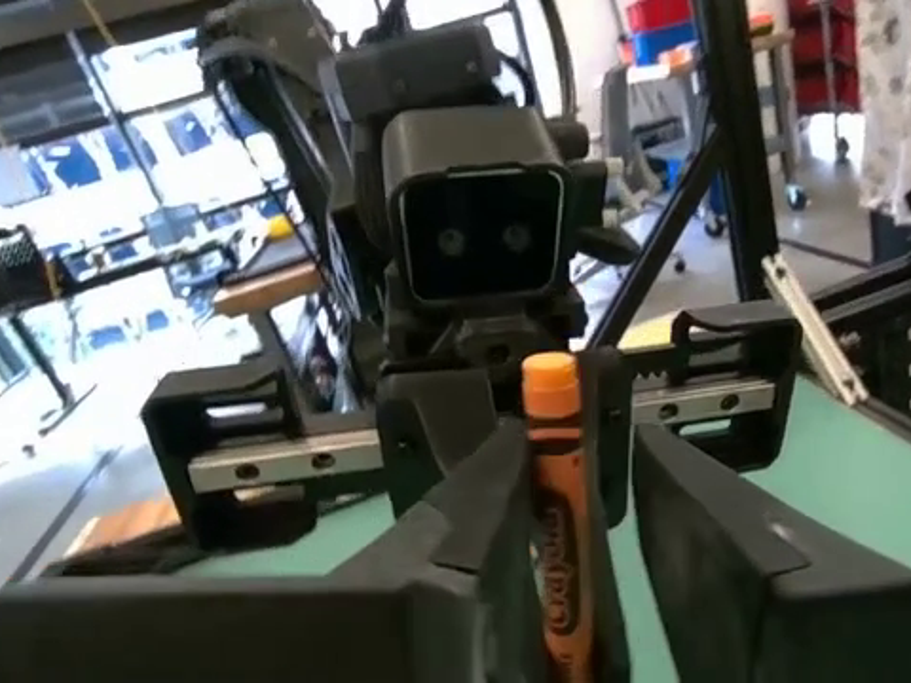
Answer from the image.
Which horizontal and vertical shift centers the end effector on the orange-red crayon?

Left by 0.6 centimetres, up by 1.8 centimetres.

